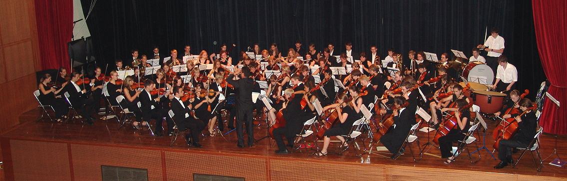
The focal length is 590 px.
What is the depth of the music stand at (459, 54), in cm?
1271.1
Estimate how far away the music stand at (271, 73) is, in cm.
1207.8
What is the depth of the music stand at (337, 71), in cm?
1228.9
